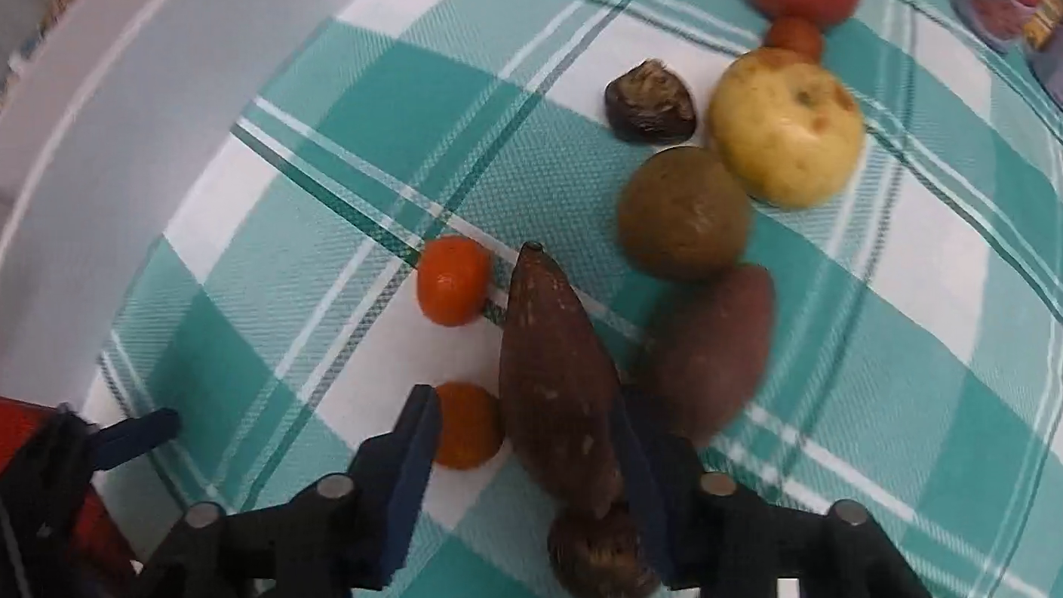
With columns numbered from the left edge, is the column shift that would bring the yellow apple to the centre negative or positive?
Negative

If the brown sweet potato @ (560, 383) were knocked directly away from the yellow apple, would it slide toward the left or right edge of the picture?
Left

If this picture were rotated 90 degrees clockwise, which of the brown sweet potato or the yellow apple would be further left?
The brown sweet potato

